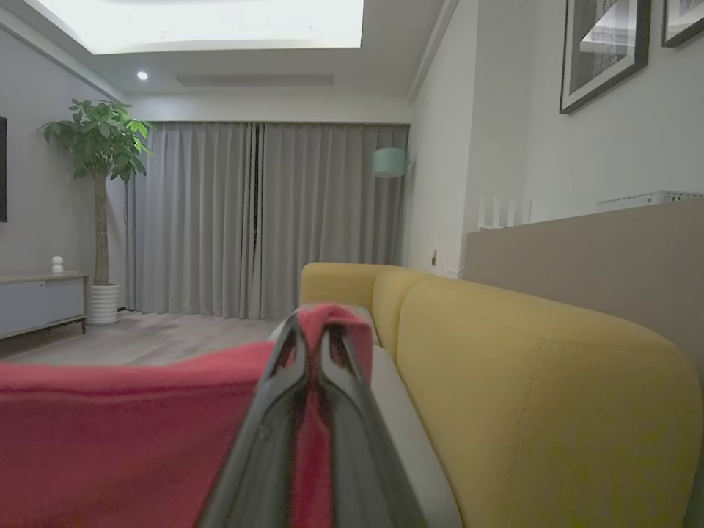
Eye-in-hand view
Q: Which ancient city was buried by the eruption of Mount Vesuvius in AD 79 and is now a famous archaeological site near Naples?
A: Pompeii was buried by the eruption of Mount Vesuvius in AD 79.
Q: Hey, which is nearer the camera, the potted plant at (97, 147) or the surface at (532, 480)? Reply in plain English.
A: Looking at the potted plant at (97, 147) and the surface at (532, 480), the camera sits closer to the surface at (532, 480).
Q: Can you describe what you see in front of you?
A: I'm looking across a living room with a yellow sofa along the right side, closed grey curtains at the far end and a tall leafy plant in a white pot on the left. My gripper is holding a piece of red fabric in the foreground. Framed pictures hang on the wall at the upper right, and a pale green lampshade is visible near the curtains.
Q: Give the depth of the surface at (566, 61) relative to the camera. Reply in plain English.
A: In this image, the depth of the surface at (566, 61) is roughly 5.1 feet.
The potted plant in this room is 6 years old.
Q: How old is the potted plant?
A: 6 years old
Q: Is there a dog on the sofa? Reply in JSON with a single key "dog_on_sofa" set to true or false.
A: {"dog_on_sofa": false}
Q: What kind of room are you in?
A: I'm in a living room.
